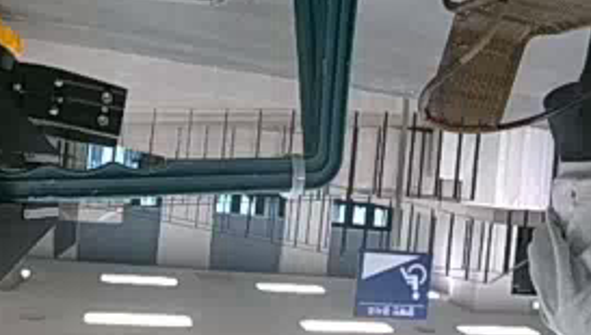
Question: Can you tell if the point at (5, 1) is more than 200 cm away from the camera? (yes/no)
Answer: yes

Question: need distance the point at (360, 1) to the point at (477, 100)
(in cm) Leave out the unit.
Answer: 103

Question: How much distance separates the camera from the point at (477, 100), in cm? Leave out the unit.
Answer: 170

